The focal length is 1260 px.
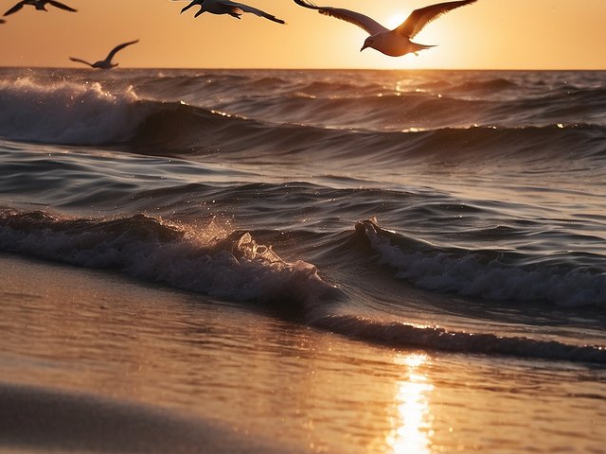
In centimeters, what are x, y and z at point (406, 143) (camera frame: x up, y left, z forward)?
(180, -223, 2700)

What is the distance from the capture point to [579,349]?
9.88 metres

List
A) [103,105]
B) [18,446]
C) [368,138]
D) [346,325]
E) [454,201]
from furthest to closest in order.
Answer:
[103,105] → [368,138] → [454,201] → [346,325] → [18,446]

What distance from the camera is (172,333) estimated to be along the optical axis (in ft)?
34.0

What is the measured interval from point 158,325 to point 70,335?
3.10ft

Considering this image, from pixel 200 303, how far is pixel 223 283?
0.68 metres

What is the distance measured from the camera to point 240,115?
3540cm

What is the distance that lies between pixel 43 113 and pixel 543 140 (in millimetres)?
16133

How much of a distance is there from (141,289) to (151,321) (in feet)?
6.10

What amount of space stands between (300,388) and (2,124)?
96.9 feet

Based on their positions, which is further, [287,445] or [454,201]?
[454,201]

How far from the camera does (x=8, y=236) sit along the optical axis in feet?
49.4

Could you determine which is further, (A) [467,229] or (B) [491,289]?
(A) [467,229]

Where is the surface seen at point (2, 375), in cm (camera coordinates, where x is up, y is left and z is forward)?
(-97, 195, 827)

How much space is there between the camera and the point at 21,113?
36.7m

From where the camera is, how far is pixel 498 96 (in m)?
38.7

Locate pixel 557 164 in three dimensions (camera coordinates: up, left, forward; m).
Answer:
(1.18, -4.76, 23.48)

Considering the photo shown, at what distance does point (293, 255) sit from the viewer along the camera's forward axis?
14.2 meters

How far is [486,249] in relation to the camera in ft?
44.2

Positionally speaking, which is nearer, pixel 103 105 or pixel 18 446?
pixel 18 446

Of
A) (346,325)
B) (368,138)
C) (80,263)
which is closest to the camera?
(346,325)

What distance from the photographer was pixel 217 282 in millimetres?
12779

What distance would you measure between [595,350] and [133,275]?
5.55 meters
